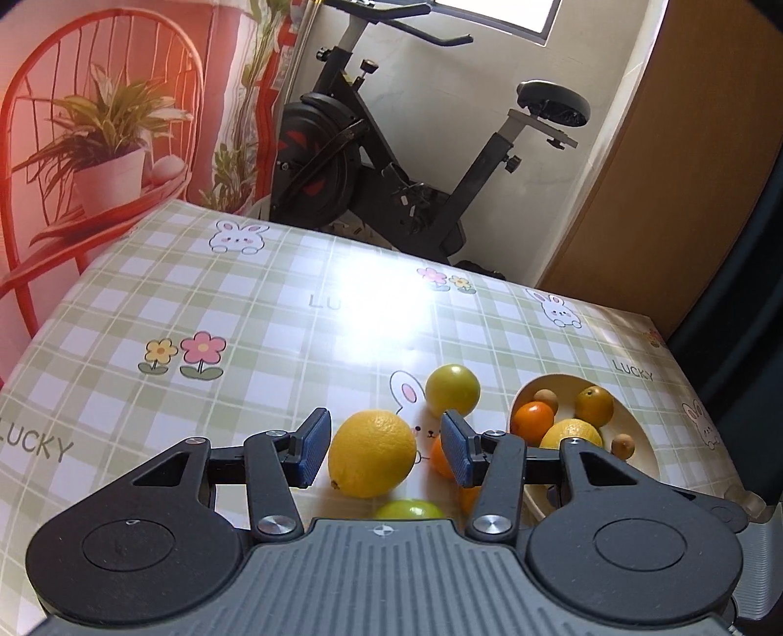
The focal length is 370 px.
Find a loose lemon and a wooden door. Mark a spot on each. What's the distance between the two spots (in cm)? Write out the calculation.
Loose lemon: pixel (372, 453), depth ≈ 21.1 cm
Wooden door: pixel (661, 171), depth ≈ 46.3 cm
Offset across the image ≈ 60.7 cm
Depth offset = 46.3 - 21.1 = 25.2 cm
Straight-line distance = √(offset across the image² + depth offset²) = √(60.7² + 25.2²) = 65.7 cm
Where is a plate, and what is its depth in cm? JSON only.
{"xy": [641, 441], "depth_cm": 31.0}
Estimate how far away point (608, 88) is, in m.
0.833
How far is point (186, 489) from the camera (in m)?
0.066
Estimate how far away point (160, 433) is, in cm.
22.4
